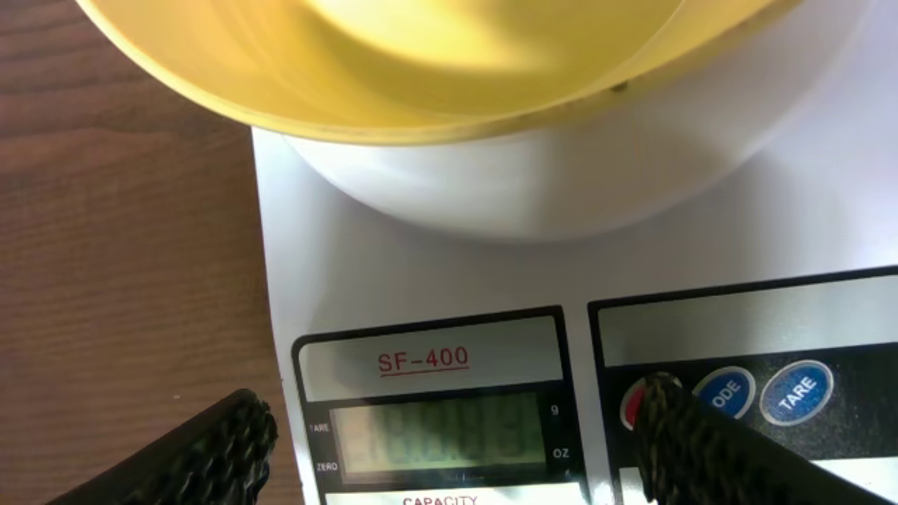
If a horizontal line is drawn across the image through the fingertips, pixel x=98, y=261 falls above it.
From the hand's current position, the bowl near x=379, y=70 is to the left.
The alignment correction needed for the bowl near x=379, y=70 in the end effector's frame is 1.4 centimetres left and 6.5 centimetres up.
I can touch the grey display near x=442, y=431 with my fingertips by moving 0.2 centimetres left, 1.5 centimetres down and 1.0 centimetres forward.
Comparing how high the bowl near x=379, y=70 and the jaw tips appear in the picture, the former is higher.
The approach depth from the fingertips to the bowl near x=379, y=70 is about 3.1 centimetres.
